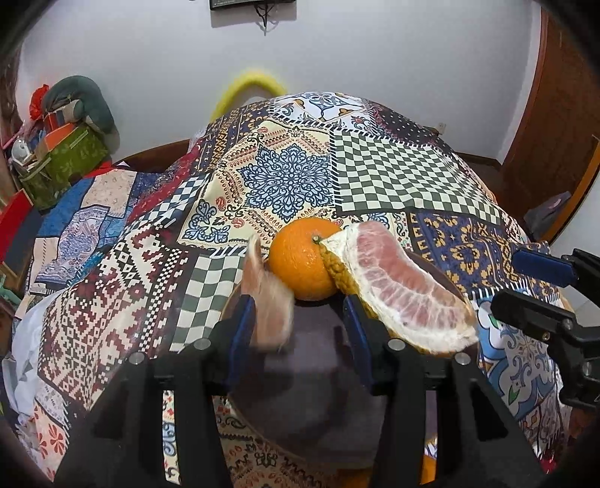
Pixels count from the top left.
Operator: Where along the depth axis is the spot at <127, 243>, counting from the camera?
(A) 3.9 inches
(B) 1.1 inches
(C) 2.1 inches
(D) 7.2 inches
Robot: D
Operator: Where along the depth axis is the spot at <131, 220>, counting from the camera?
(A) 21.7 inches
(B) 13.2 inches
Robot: B
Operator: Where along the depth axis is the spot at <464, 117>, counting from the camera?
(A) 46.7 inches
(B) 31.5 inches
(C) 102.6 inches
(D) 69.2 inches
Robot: A
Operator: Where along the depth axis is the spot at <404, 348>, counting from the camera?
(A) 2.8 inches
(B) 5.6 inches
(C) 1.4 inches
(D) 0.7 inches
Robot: A
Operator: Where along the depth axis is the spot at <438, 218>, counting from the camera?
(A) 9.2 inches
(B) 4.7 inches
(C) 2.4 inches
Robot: A
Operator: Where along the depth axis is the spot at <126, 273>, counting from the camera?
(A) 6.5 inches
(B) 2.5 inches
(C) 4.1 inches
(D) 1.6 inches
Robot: A
